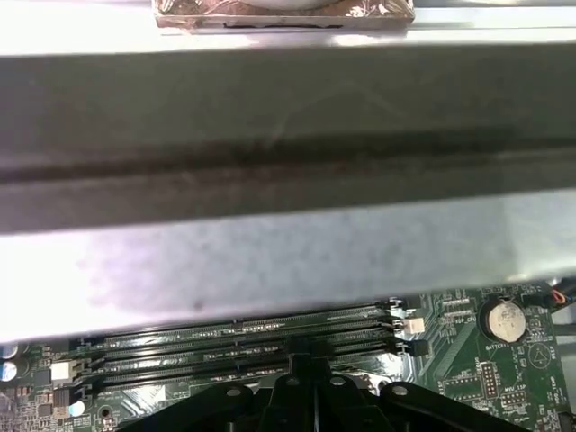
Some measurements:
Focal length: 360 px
So how far away from us is the spot at column 483, row 356 in this picture, in cm? Digits only.
Answer:
17.8
What's the distance from my viewpoint to the spot at column 530, row 387, in cm? Digits only.
Answer:
17.9
For my depth test, please say which of the spot at column 145, row 121 and the spot at column 463, row 305 is the farther object.
Answer:
spot at column 463, row 305
In this picture, how far from the camera is the spot at column 265, row 371, in cm? Digits only.
Answer:
16.5
Estimate depth: the spot at column 454, row 325. Use cm. Digits only.
Answer:
17.9
distance from camera to the spot at column 4, row 235, in cm? Digits only.
Answer:
6.2
So how far is the spot at column 463, row 305 from the spot at column 145, row 121, in cm? Digits only.
Answer:
17.4
